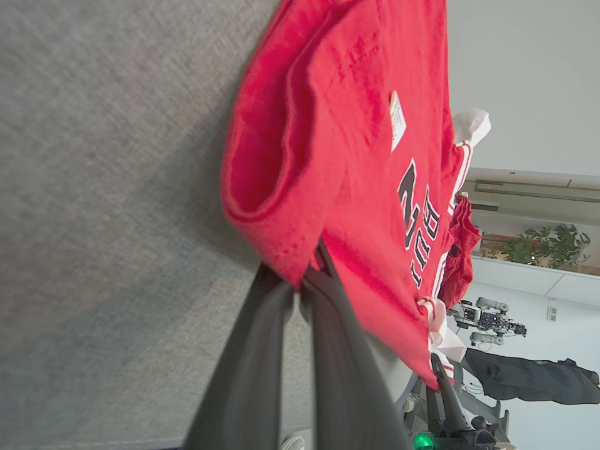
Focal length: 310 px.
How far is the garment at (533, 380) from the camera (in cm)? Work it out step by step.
Real span: about 20.2 cm
Endpoints: (531, 400), (536, 360)
Apparent span = sqrt((536 - 531)^2 + (400 - 360)^2) = 40 px
Distance = focal length * real span / apparent span = 310 * 20.2 / 40 = 156.6 cm
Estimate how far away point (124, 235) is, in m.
0.075
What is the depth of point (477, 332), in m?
2.555
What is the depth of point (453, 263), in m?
0.479
